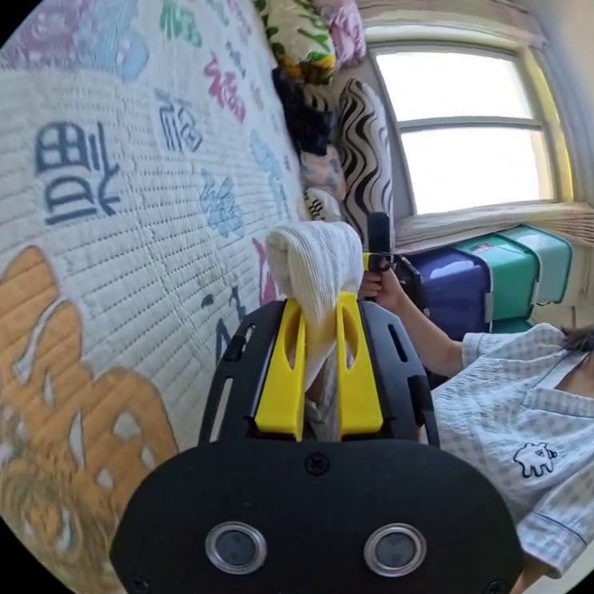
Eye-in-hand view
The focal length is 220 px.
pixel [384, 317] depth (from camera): 3.8 inches
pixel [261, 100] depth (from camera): 15.0 inches
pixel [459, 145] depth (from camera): 41.4 inches
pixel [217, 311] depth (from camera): 8.2 inches
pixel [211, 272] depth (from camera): 8.2 inches
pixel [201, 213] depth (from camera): 7.8 inches
